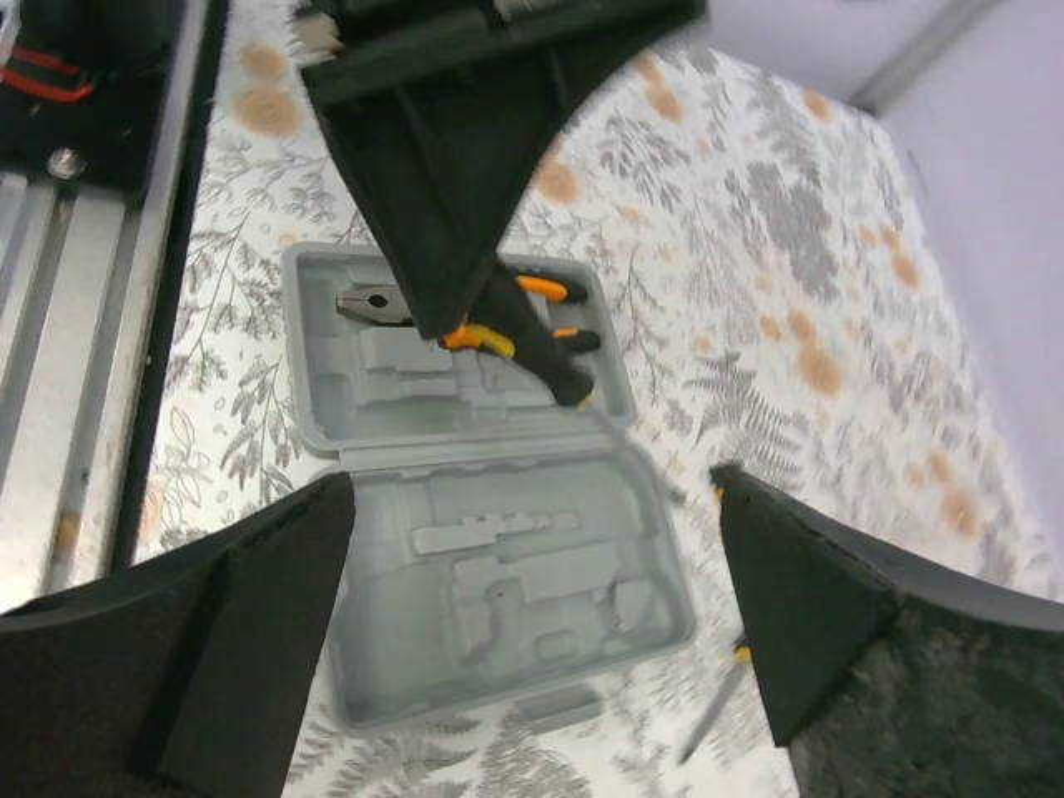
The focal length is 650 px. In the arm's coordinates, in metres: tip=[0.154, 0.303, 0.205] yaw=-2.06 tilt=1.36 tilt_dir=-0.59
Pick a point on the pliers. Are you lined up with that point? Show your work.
Pliers: pixel (504, 325)
Going straight down, the gripper lands at: (368, 613)
Error right in the image ≈ 0.008 m
Error up in the image ≈ 0.073 m
Image right, in the arm's axes = (cos(yaw), sin(yaw)) = (cos(-2.06), sin(-2.06)) = (-0.470, -0.883)
Image up, in the arm's axes = (-sin(yaw), cos(yaw)) = (0.883, -0.470)
Move = error right · image right + error up · image up = 0.008 · (-0.470, -0.883) + 0.073 · (0.883, -0.470) = (0.061, -0.041) m
Target = tip + move = (0.154, 0.303) + (0.061, -0.041) = (0.215, 0.262) m
Length of the move = √(0.061² + (-0.041)²) = 0.073 m
Lined up (within 0.02 m)? 0.073 ≥ 0.02, so no
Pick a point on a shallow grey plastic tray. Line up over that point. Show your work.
Shallow grey plastic tray: pixel (516, 572)
Going straight down, the gripper lands at: (368, 613)
Error right in the image ≈ 0.071 m
Error up in the image ≈ 0.023 m
Image right, in the arm's axes = (cos(yaw), sin(yaw)) = (cos(-2.06), sin(-2.06)) = (-0.470, -0.883)
Image up, in the arm's axes = (-sin(yaw), cos(yaw)) = (0.883, -0.470)
Move = error right · image right + error up · image up = 0.071 · (-0.470, -0.883) + 0.023 · (0.883, -0.470) = (-0.013, -0.074) m
Target = tip + move = (0.154, 0.303) + (-0.013, -0.074) = (0.141, 0.229) m
Length of the move = √((-0.013)² + (-0.074)²) = 0.075 m
Lined up already (within 0.02 m)? 0.075 ≥ 0.02, so no
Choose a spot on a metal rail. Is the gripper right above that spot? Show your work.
Metal rail: pixel (78, 253)
Going straight down, the gripper lands at: (368, 613)
Error right in the image ≈ -0.163 m
Error up in the image ≈ 0.162 m
Image right, in the arm's axes = (cos(yaw), sin(yaw)) = (cos(-2.06), sin(-2.06)) = (-0.470, -0.883)
Image up, in the arm's axes = (-sin(yaw), cos(yaw)) = (0.883, -0.470)
Move = error right · image right + error up · image up = -0.163 · (-0.470, -0.883) + 0.162 · (0.883, -0.470) = (0.220, 0.068) m
Target = tip + move = (0.154, 0.303) + (0.220, 0.068) = (0.374, 0.371) m
Length of the move = √(0.220² + 0.068²) = 0.230 m
Lined up (within 0.02 m)? 0.230 ≥ 0.02, so no
